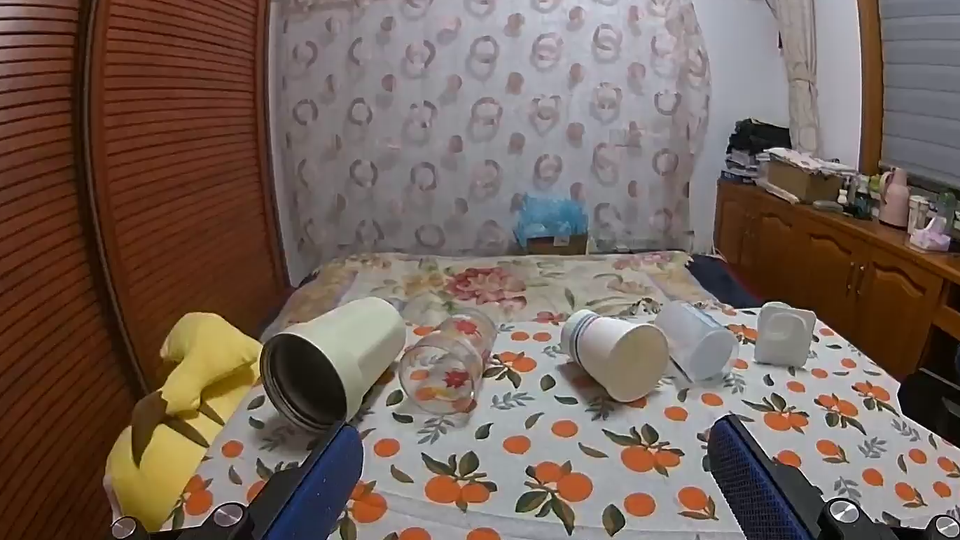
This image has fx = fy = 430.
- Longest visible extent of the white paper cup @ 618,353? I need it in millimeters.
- ~99 mm.
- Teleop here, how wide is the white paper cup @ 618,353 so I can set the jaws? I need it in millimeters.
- ~63 mm.
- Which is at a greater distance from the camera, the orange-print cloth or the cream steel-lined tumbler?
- The cream steel-lined tumbler.
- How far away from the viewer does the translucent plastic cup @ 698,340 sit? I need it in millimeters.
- ~368 mm.
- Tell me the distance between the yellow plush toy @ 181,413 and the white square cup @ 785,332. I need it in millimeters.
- ~736 mm.
